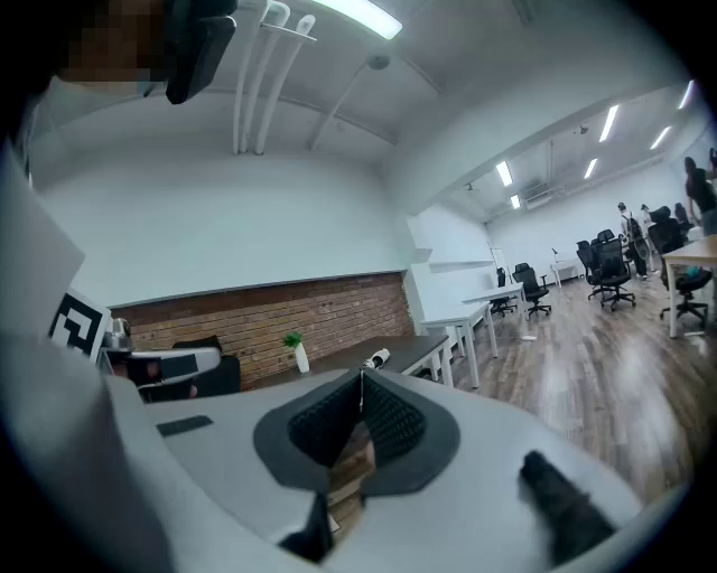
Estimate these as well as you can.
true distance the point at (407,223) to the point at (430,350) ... 163 centimetres
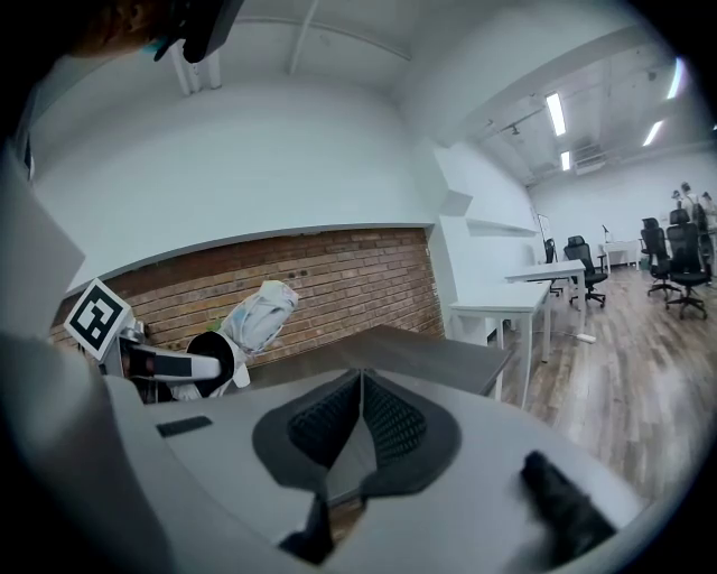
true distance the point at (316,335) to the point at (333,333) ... 11 centimetres
